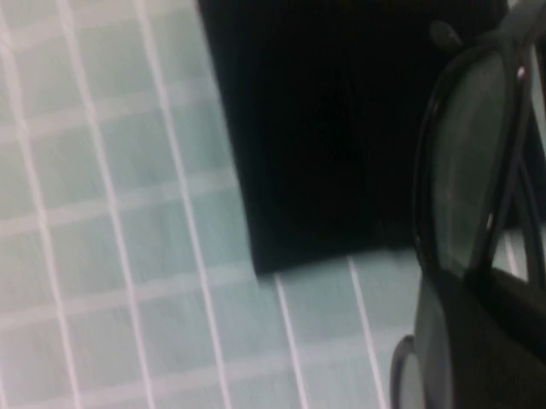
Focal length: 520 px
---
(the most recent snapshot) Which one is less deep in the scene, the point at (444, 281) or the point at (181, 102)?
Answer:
the point at (444, 281)
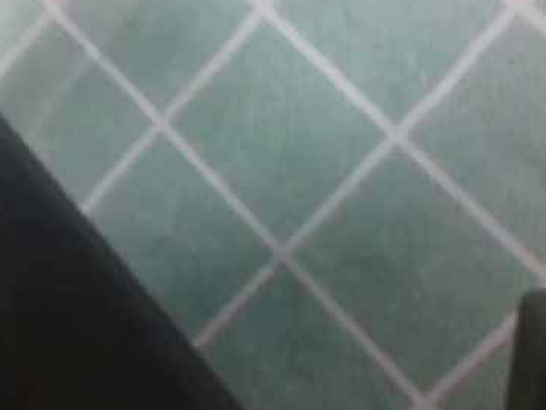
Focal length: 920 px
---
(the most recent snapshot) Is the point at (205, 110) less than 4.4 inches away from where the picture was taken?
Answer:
no
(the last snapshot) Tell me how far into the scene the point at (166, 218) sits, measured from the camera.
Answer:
about 10.8 inches
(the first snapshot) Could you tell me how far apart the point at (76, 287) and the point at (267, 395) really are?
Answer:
about 4.9 inches
